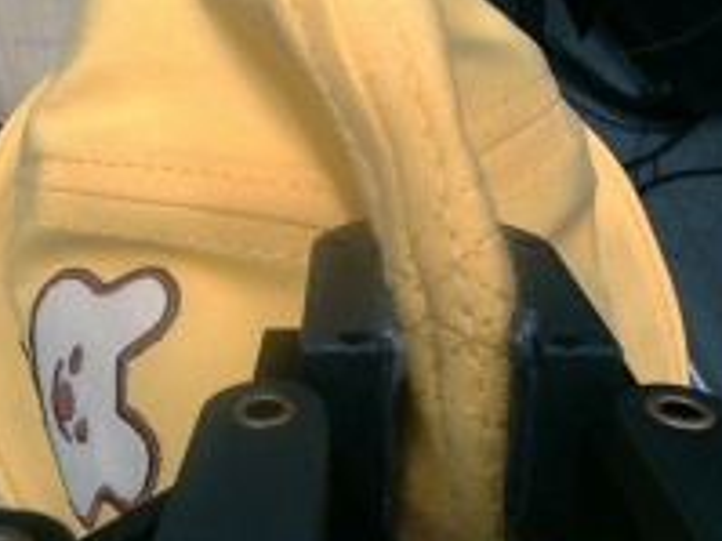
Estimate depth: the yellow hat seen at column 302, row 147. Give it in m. About 0.119 meters.
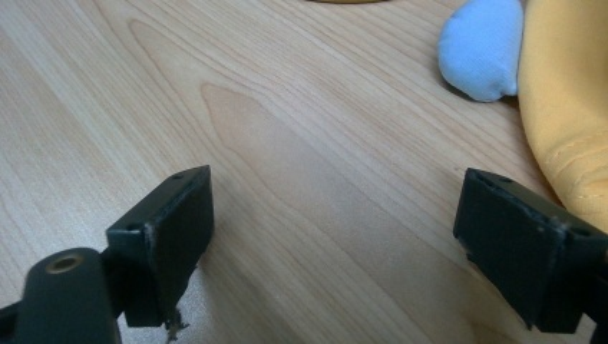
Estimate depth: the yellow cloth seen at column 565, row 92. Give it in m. About 0.114 meters.
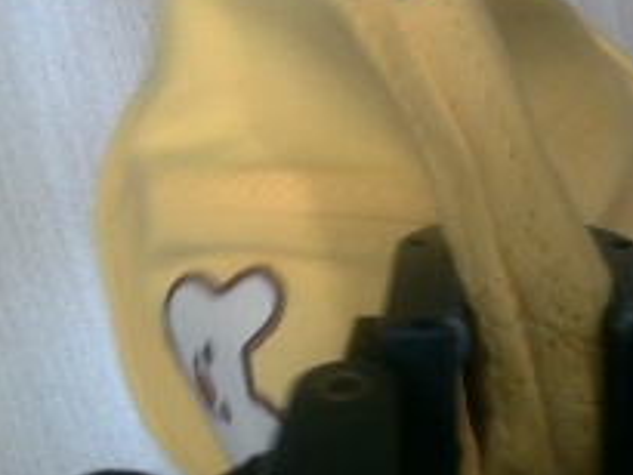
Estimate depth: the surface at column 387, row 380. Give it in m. About 0.073 meters.
